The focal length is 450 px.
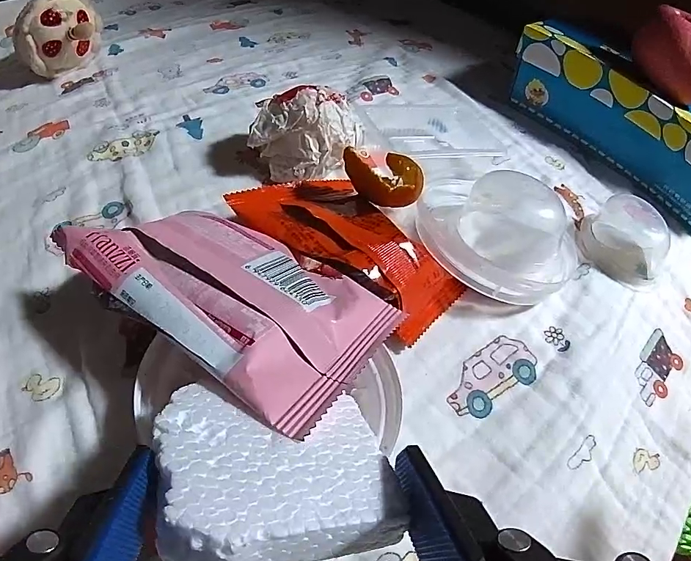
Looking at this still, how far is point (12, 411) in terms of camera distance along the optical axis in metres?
0.14

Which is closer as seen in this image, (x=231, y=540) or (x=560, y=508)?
(x=231, y=540)

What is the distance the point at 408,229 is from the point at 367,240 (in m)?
0.06

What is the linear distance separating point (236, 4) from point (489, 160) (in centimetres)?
38.1

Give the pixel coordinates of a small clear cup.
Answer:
(623, 236)

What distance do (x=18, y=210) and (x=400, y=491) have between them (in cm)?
25.0

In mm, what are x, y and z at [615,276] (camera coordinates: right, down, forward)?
(170, -8, 246)

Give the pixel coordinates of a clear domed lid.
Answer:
[495, 236]

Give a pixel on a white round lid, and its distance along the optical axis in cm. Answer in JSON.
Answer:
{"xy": [384, 398], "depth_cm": 16.4}

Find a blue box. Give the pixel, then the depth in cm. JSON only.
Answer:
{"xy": [626, 125], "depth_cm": 30.3}

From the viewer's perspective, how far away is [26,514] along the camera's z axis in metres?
0.12

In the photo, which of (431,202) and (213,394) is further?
(431,202)

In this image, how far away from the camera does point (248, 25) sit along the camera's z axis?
0.42 metres

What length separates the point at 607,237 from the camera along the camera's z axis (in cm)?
24.8

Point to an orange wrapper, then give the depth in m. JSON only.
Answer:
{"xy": [348, 251], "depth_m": 0.186}

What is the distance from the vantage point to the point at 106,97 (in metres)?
0.30

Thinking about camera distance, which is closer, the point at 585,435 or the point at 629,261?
the point at 585,435

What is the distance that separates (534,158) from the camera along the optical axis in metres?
0.32

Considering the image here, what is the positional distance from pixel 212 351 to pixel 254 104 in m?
0.23

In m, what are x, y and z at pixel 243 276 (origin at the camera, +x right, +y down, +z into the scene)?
(-0.034, -0.002, 0.151)

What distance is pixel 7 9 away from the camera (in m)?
0.35

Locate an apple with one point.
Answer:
[675,53]

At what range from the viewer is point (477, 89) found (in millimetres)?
383
